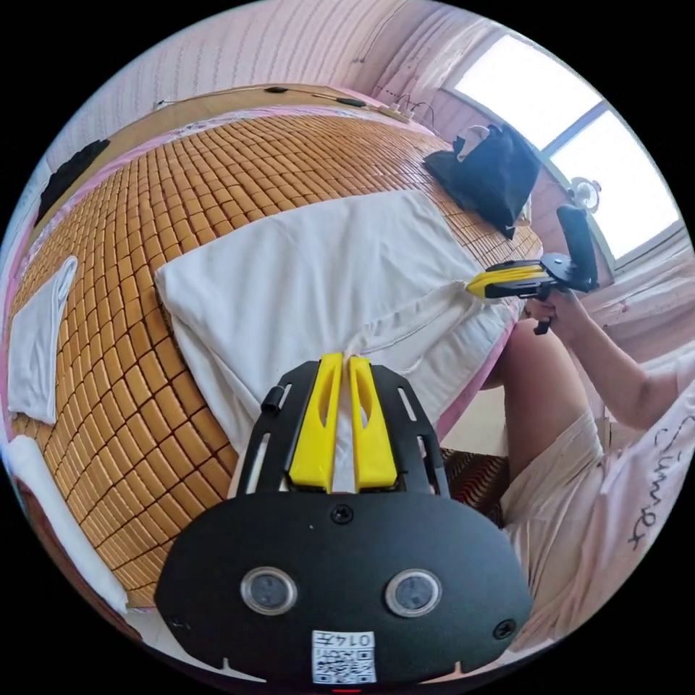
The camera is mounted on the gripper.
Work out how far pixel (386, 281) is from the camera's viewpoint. 0.25 meters.
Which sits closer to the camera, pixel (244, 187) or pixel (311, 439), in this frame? Pixel (311, 439).
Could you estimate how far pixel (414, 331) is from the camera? 0.24 meters.
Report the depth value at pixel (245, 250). 0.20 meters.
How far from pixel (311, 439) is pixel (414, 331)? 0.20 meters.
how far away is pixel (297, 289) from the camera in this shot 0.21 meters.
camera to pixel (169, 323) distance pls 0.16 meters.
